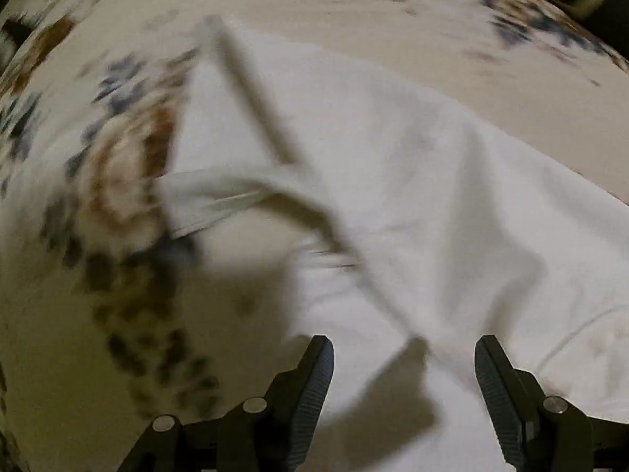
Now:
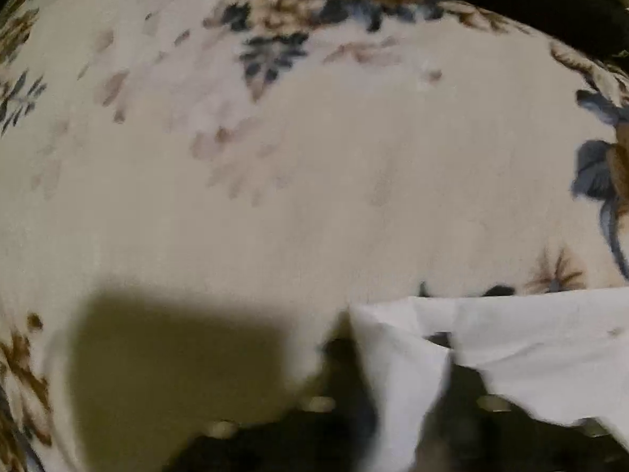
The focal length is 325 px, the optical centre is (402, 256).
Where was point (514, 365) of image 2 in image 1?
[612, 237]
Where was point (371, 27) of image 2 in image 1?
[564, 43]
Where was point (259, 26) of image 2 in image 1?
[502, 11]
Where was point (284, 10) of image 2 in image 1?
[516, 8]
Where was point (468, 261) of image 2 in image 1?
[598, 174]
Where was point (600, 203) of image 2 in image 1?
out of view
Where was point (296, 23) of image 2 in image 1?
[523, 20]
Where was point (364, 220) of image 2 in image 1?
[555, 129]
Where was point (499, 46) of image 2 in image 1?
out of view
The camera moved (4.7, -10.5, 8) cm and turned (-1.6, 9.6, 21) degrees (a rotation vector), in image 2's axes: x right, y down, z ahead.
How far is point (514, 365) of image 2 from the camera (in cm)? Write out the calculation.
Same point in image 1: (612, 237)
Lens distortion: too large to triangulate
Estimated depth ≈ 12.0 cm
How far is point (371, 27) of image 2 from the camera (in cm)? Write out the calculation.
Same point in image 1: (564, 43)
Lens distortion: too large to triangulate
Estimated depth ≈ 15.0 cm
